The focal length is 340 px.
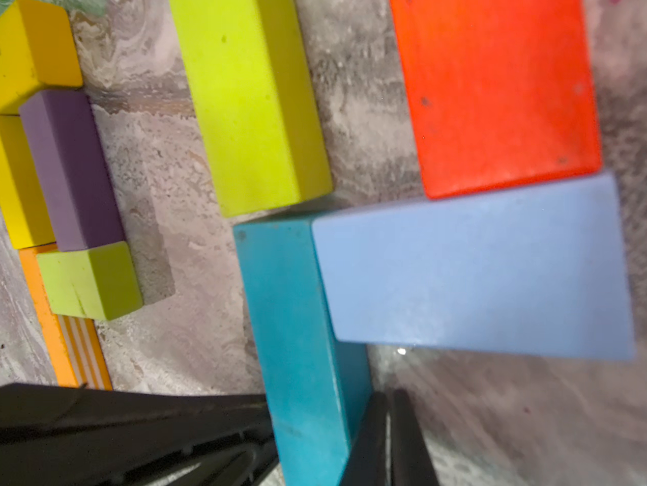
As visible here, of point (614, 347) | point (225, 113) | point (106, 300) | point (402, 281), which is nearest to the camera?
point (614, 347)

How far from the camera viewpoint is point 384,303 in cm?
7.5

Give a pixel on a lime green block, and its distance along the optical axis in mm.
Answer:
(245, 75), 83 mm

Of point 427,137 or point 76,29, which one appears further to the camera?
point 76,29

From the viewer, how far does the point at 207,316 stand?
0.487 feet

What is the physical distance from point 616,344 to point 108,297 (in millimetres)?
181

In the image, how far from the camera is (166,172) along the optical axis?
14.2 cm

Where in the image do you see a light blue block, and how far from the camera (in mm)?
(472, 275), 60 mm

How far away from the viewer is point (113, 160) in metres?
0.16

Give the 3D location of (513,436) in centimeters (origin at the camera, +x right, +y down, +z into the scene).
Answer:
(4.6, 4.3, 7.9)

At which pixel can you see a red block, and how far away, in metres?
(493, 54), 0.049 metres

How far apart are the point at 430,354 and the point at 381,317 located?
0.074 feet

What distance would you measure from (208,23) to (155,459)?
103 mm

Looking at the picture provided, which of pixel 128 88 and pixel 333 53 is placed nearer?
pixel 333 53

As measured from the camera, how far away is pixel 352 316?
0.08 metres

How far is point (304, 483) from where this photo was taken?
108 mm

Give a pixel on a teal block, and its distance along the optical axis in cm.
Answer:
[304,340], 9.3 cm

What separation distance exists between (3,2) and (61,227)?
114 mm

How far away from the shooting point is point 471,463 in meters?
0.09

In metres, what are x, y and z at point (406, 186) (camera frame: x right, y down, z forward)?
(0.021, -0.013, 0.081)

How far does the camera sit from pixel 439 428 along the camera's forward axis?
0.302 ft
